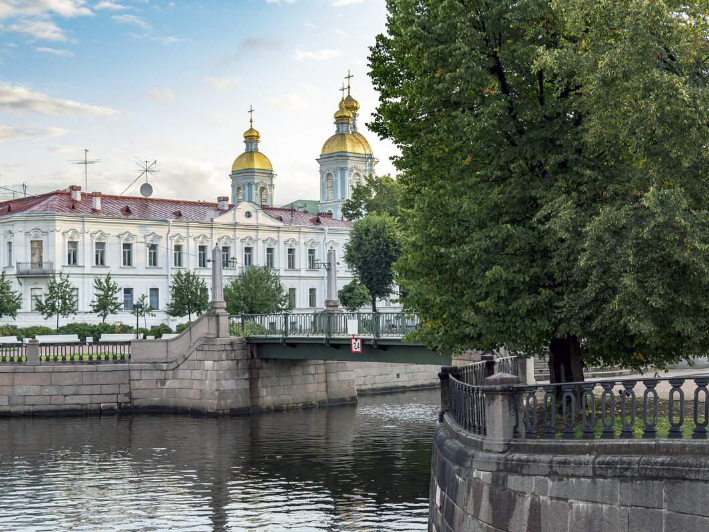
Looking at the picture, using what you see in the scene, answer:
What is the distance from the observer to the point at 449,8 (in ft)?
50.4

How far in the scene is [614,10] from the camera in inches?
523

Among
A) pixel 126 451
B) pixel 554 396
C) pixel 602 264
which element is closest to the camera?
pixel 554 396

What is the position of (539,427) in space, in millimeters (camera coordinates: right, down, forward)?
(2716, 2364, 12872)

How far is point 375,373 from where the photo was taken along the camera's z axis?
4088cm

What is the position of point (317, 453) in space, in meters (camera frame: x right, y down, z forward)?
(-1.03, 5.30, 24.75)

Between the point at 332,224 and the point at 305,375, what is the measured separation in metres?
34.8

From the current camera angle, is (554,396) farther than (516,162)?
No

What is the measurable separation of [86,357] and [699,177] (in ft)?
90.9

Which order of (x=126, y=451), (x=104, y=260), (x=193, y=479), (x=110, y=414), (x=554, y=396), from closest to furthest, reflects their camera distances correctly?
(x=554, y=396) < (x=193, y=479) < (x=126, y=451) < (x=110, y=414) < (x=104, y=260)

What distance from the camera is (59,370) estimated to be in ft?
111

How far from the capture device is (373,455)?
24126 mm

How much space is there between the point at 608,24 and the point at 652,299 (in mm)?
4595

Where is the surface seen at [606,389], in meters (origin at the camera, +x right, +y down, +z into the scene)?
(2.88, 1.41, 10.01)

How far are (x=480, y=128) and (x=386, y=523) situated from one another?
25.3 ft

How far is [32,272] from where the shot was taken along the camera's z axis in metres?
52.8

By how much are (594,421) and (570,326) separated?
185 inches

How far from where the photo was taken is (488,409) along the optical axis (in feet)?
35.8

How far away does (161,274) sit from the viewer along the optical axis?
193ft

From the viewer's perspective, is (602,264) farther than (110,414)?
No

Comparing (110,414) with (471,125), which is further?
(110,414)

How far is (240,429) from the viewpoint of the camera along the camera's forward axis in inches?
1167

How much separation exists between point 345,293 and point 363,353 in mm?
30376
